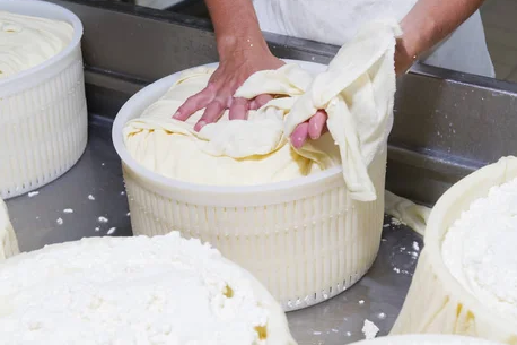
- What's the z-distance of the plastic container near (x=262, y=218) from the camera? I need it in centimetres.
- about 160.9 centimetres
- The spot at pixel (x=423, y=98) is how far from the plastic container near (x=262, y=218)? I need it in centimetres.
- about 33.5 centimetres
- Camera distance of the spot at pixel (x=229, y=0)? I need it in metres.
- about 1.957 metres
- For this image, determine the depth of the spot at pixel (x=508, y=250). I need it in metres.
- about 1.446 metres
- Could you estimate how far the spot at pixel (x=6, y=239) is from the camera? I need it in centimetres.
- about 150.9 centimetres
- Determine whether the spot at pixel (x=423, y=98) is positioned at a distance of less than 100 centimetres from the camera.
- no
